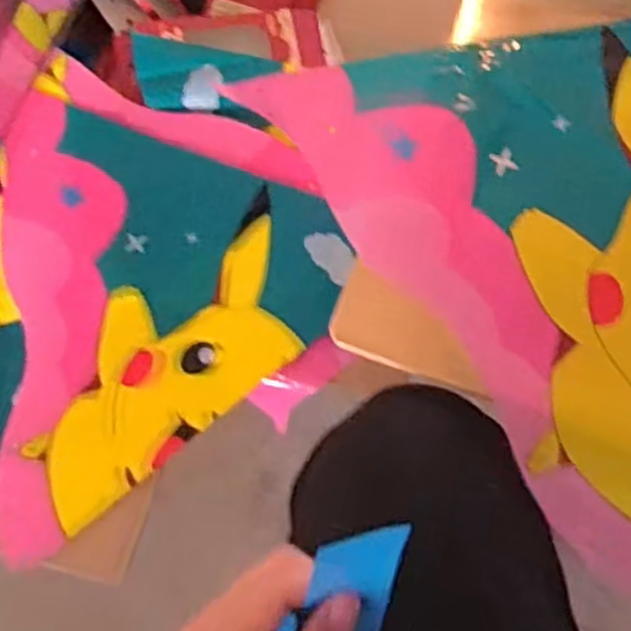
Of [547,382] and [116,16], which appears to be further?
[116,16]

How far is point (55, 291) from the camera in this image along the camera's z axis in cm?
87.6

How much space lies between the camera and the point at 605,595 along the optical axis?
39.11 inches

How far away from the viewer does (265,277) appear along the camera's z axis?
0.855m

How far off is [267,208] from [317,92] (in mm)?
240

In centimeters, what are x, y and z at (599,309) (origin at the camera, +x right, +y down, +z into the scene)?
(21.8, -0.5, 55.1)

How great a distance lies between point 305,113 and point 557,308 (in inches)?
10.80

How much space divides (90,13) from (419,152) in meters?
0.496

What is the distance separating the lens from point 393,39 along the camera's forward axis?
2.956ft

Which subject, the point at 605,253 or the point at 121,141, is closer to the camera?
the point at 605,253

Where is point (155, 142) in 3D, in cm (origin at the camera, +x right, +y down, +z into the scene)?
(-18.0, -20.1, 85.3)

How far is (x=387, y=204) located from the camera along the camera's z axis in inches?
23.77

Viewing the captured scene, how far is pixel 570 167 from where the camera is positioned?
0.580 meters

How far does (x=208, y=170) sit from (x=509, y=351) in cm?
44.3

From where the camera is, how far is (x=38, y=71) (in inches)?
34.04

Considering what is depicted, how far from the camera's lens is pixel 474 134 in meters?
0.599

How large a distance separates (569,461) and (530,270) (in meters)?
0.142

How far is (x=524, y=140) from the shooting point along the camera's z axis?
59.0cm

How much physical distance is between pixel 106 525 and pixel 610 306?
555 millimetres

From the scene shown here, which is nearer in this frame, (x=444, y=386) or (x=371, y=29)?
(x=444, y=386)

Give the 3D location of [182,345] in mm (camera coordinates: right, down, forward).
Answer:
(-138, 24, 855)
